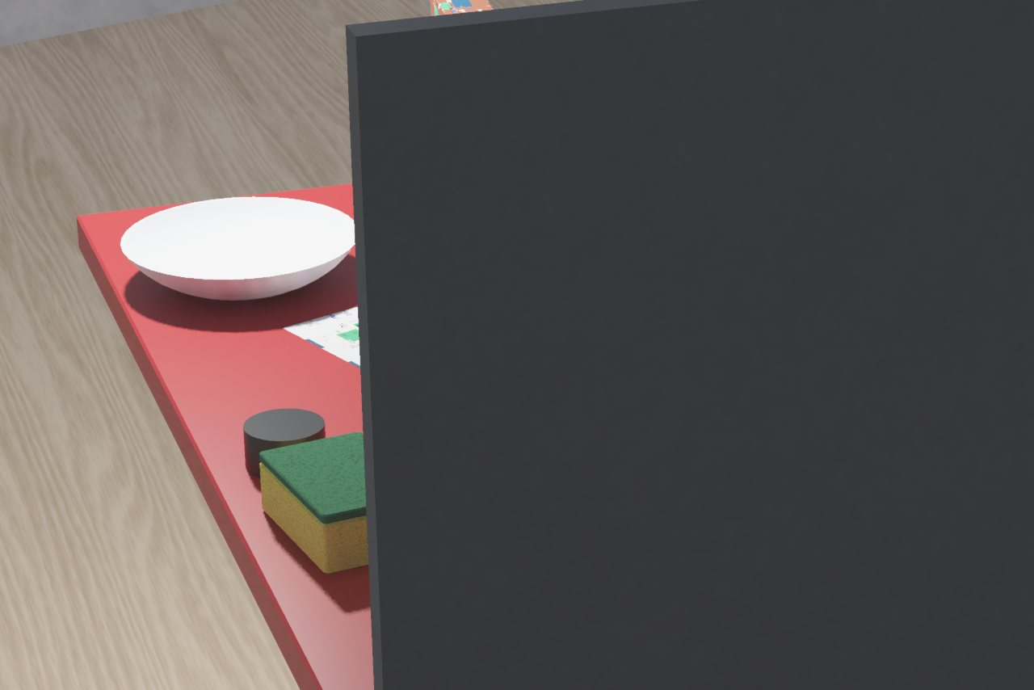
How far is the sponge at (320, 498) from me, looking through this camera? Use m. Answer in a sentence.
The distance between the lens and the sponge at (320, 498) is 1.96 m.
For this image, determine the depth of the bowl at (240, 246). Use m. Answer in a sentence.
Along the camera's viewing axis, the bowl at (240, 246) is 2.48 m out.
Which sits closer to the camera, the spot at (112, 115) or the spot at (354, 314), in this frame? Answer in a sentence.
Looking at the spot at (112, 115) and the spot at (354, 314), the camera sits closer to the spot at (354, 314).
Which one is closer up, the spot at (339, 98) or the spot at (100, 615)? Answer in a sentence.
Looking at the spot at (339, 98) and the spot at (100, 615), what sits nearer the lens is the spot at (100, 615).
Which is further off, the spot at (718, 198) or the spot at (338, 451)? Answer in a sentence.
As for the spot at (718, 198) and the spot at (338, 451), the farther away is the spot at (338, 451).
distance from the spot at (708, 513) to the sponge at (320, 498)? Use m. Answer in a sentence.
The spot at (708, 513) and the sponge at (320, 498) sit about 0.41 m from each other.
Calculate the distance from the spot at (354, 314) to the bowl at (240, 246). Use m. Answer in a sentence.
The distance of the spot at (354, 314) from the bowl at (240, 246) is about 0.16 m.
